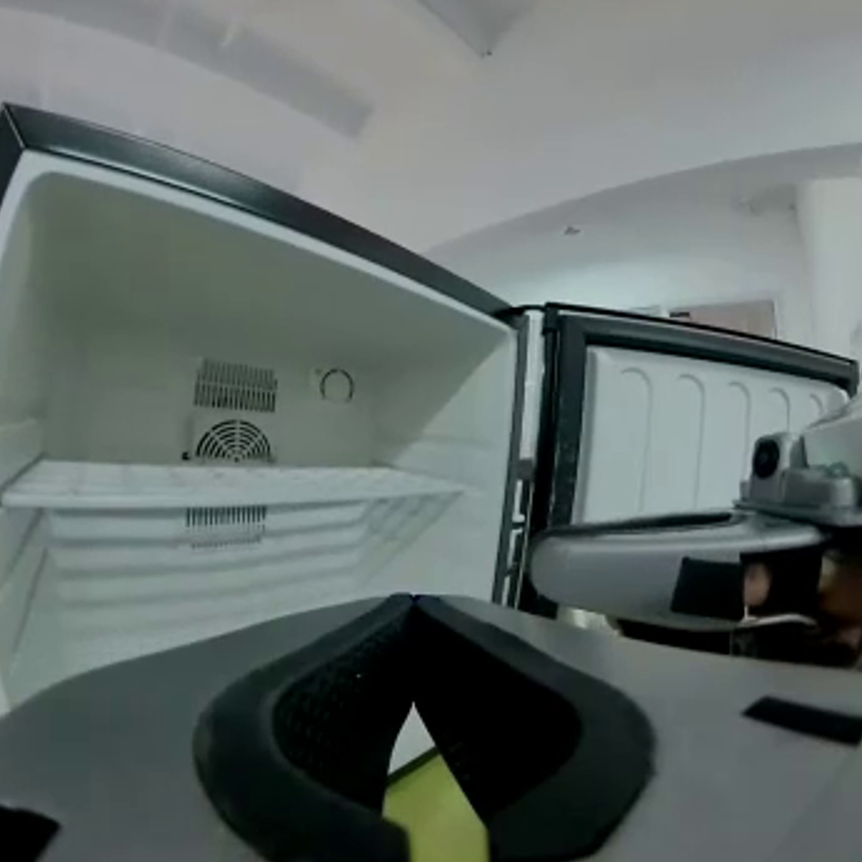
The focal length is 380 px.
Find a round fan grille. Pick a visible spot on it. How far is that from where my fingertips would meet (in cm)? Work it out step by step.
Where the fingertips would meet: at (436, 583), depth: about 11.0 cm
Round fan grille: at (231, 440), depth: about 37.5 cm
Ahead = object depth - fingertip depth = 37.5 - 11.0 = 26.5 cm
Right of the fingertips: about -19.7 cm
Down from the fingertips: about -2.0 cm
Straight-line distance = sqrt(ahead^2 + right^2 + down^2) = sqrt(26.5^2 + (-19.7)^2 + (-2.0)^2) = 33.1 cm
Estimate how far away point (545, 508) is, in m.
0.32
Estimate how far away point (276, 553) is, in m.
0.41
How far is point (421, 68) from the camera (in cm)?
219.9
